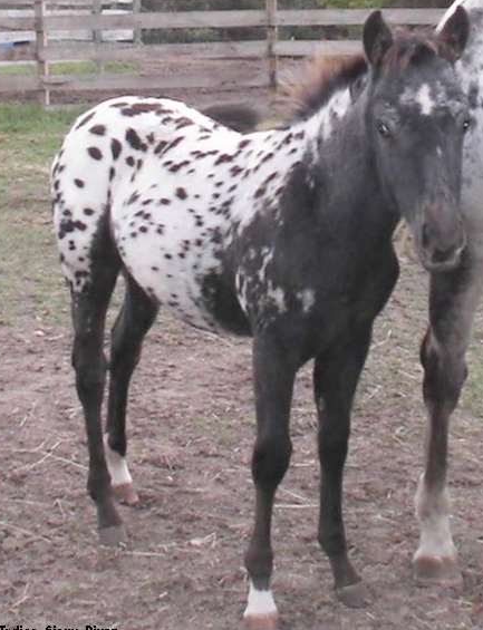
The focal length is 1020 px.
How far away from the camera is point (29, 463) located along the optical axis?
3.99 metres

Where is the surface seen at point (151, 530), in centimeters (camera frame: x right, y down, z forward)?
(-32, 75, 358)

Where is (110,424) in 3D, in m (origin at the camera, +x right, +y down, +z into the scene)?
(-0.49, 0.41, 3.82)

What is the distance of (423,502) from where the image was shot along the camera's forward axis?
11.2ft

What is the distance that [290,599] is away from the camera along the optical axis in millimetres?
3159

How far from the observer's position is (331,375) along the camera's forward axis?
303 centimetres

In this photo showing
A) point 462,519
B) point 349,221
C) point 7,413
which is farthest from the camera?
point 7,413

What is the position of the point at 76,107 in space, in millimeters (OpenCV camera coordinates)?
(-1791, -2251, 11100)

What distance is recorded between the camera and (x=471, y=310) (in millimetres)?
3321

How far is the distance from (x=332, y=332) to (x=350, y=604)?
2.88 ft

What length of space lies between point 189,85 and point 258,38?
1243 mm

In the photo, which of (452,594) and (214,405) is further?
(214,405)

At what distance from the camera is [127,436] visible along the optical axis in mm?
4265

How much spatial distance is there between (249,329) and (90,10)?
9707 mm

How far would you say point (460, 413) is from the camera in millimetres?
4537

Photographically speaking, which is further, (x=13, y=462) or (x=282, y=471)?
(x=13, y=462)

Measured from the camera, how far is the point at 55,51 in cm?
1110

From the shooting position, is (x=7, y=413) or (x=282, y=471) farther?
(x=7, y=413)

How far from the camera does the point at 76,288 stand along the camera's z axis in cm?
350

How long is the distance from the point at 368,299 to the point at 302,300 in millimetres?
197

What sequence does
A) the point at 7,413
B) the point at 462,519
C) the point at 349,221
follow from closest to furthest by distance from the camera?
the point at 349,221, the point at 462,519, the point at 7,413

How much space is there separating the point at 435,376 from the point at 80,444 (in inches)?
60.5

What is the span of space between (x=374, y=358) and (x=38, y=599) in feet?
7.94
